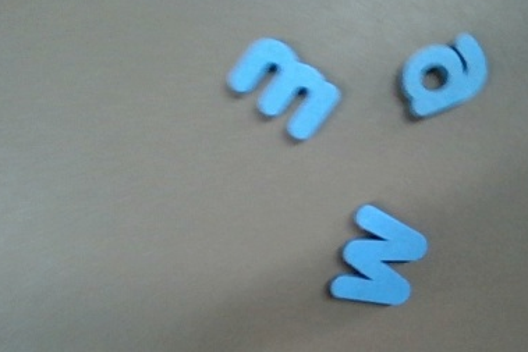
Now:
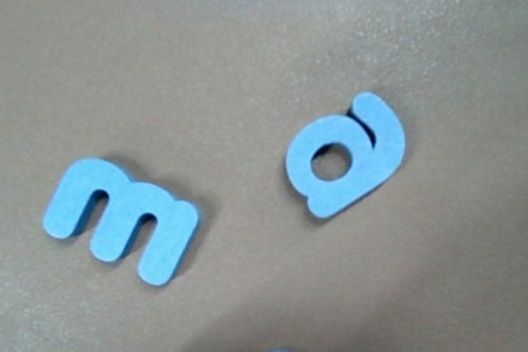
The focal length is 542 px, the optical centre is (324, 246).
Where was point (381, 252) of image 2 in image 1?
[450, 149]
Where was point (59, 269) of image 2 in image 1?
[226, 115]
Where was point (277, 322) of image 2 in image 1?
[370, 184]
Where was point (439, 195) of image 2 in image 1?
[497, 118]
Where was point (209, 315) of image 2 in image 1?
[325, 170]
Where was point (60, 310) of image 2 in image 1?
[221, 146]
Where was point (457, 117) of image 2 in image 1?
[520, 66]
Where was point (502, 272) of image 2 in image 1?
[526, 180]
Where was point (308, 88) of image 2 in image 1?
[425, 23]
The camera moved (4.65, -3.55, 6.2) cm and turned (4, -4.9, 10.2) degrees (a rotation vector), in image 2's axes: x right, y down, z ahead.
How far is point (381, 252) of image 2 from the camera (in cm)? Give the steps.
In image 1: (450, 149)
Lens distortion: small
Corrected for the turn = (450, 149) rotated by (-4, 4.9, -10.2) degrees = (482, 161)
Parallax in x = 482 - 381 = 101 px
Pixels from centre = 482 - 324 = 158 px
Depth = (focal length * move right - pixels from centre * move ahead) / parallax = (542 * 4.65 - 158 * 6.2) / 101 = (2520.3 - 979.6) / 101 = 1540.7 / 101 = 15.3 cm
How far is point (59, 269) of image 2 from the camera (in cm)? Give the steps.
In image 1: (226, 115)
Lens distortion: small
Corrected for the turn = (226, 115) rotated by (-4, 4.9, -10.2) degrees = (256, 170)
Parallax in x = 256 - 59 = 197 px
Pixels from centre = 256 - 324 = -68 px
Depth = (focal length * move right - pixels from centre * move ahead) / parallax = (542 * 4.65 - (-68) * 6.2) / 197 = (2520.3 - (-421.6)) / 197 = 2941.9 / 197 = 14.9 cm
